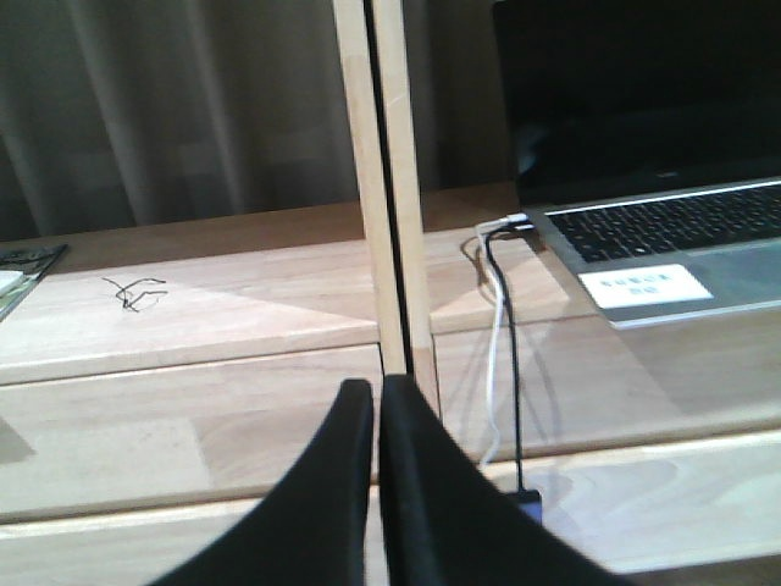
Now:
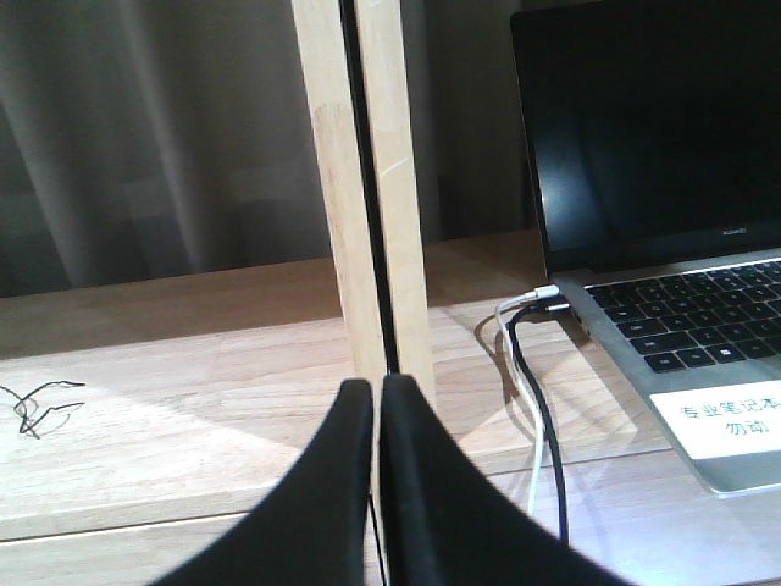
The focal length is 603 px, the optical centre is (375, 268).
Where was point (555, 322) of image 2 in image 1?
[522, 239]
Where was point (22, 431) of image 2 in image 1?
[125, 308]
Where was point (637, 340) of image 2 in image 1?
[578, 244]
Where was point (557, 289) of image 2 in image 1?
[524, 216]
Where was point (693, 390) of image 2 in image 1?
[611, 271]
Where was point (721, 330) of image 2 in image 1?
[641, 237]
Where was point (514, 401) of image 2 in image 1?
[484, 285]
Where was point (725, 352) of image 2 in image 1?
[640, 250]
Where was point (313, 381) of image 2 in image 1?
[338, 277]
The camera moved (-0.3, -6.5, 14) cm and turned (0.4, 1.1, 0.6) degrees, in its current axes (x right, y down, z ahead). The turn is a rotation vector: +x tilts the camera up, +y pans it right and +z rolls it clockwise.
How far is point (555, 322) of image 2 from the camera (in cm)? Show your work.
Match in image 1: (522, 239)
Lens distortion: small
With the camera's turn undone = (522, 239) rotated by (-0.4, -1.1, -0.6) degrees = (509, 242)
Shift in y = 242 - 322 = -80 px
Pixels from centre = 242 - 268 = -26 px
Depth = (focal length * move down - pixels from centre * move ahead) / shift = (603 * (-6.5) - (-26) * 14) / (-80) = (-3919.5 - (-364)) / (-80) = -3555.5 / (-80) = 44.4 cm
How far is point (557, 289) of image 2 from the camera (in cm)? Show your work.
Match in image 1: (524, 216)
Lens distortion: small
With the camera's turn undone = (524, 216) rotated by (-0.4, -1.1, -0.6) degrees = (511, 219)
Shift in y = 219 - 289 = -70 px
Pixels from centre = 219 - 268 = -49 px
Depth = (focal length * move down - pixels from centre * move ahead) / shift = (603 * (-6.5) - (-49) * 14) / (-70) = (-3919.5 - (-686)) / (-70) = -3233.5 / (-70) = 46.2 cm
